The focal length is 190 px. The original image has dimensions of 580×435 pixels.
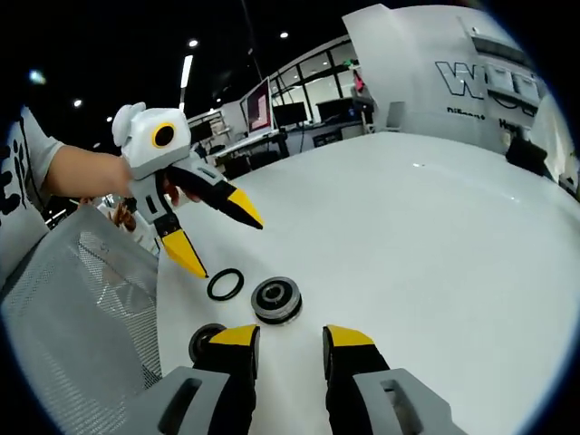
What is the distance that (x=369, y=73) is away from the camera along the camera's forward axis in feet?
4.740

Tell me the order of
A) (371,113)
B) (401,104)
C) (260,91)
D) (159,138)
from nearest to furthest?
(159,138)
(260,91)
(401,104)
(371,113)

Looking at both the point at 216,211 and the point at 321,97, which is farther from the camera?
the point at 321,97

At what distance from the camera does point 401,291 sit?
13.7 cm

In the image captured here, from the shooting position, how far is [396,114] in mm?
1442

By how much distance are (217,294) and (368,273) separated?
0.157 meters

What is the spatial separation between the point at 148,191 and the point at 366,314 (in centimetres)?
22.6

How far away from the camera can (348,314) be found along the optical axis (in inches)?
5.39

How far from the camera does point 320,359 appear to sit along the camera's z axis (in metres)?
0.112

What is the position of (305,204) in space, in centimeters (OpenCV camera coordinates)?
(2.3, -4.3, 30.9)

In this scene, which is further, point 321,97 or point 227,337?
point 321,97

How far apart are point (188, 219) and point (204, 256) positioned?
0.200 metres

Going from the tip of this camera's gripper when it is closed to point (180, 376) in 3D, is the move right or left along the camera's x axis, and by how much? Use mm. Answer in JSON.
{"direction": "left", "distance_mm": 45}

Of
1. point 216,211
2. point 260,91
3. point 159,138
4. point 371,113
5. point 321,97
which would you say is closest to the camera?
point 159,138

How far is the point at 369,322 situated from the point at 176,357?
0.577ft

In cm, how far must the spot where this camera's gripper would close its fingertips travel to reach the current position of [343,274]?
6.8

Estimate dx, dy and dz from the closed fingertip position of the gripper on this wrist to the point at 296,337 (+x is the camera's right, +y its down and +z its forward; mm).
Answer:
(0, 20, 6)

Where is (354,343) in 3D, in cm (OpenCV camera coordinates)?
(2.8, 5.0, 7.1)

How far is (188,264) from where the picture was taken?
13.8cm

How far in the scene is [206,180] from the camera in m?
0.184

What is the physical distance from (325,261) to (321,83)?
353.9 cm

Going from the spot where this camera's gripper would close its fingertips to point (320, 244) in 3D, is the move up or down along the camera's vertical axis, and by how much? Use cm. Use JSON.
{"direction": "up", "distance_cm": 4.6}

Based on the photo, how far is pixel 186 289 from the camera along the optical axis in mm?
207

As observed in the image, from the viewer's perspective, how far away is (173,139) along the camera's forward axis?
14.5 centimetres

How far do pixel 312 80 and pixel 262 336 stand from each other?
374.8 centimetres

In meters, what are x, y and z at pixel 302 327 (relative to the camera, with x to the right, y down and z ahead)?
(0.008, 0.076, 0.138)

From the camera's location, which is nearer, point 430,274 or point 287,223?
point 430,274
